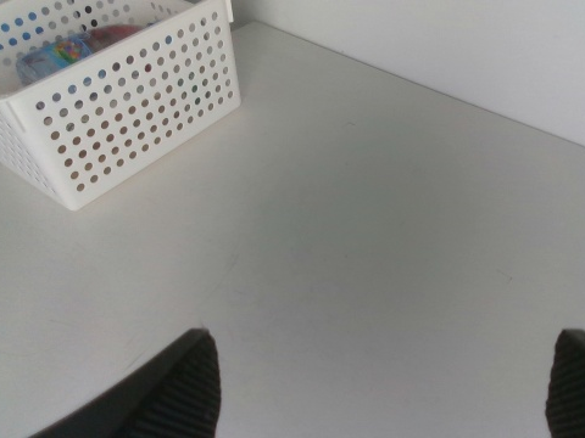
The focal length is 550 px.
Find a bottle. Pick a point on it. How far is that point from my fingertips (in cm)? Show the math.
Where the fingertips would meet: at (383, 370), depth ≈ 11.9 cm
Bottle: at (68, 50), depth ≈ 55.8 cm
Ahead = object depth − fingertip depth = 55.8 − 11.9 = 43.9 cm
Right of the fingertips ≈ -29.0 cm
Down from the fingertips ≈ -20.5 cm
Straight-line distance = √(ahead² + right² + down²) = √(43.9² + (-29.0)² + (-20.5)²) = 56.5 cm
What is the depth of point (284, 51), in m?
0.780
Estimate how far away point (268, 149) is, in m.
0.618
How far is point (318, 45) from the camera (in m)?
0.790
